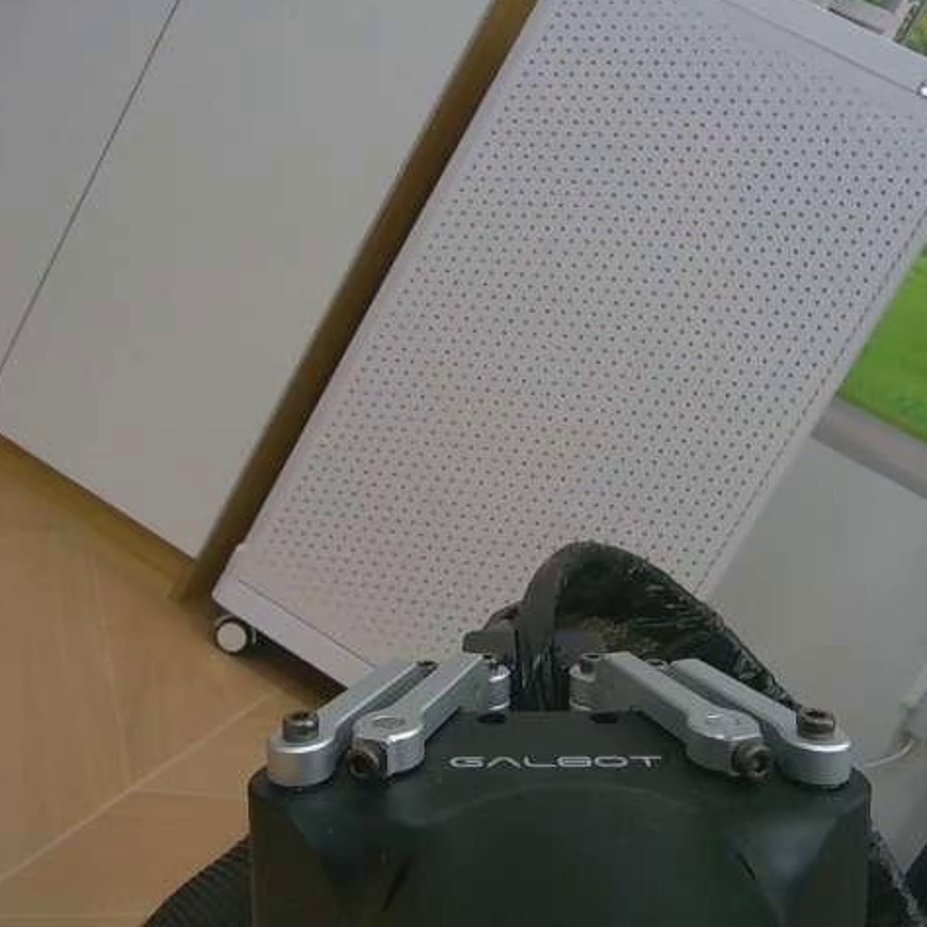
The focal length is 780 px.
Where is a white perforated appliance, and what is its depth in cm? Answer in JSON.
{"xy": [699, 182], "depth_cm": 91.7}
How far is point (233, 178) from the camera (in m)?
1.047
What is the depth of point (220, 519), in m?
1.066
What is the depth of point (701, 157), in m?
0.916
